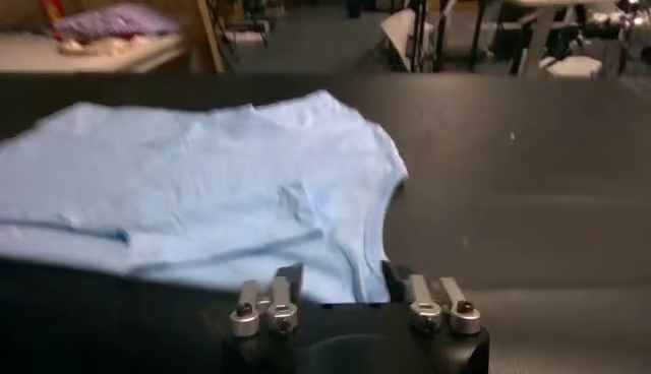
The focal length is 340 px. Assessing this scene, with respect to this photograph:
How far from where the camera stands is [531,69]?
4.901 feet

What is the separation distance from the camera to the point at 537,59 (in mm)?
1466
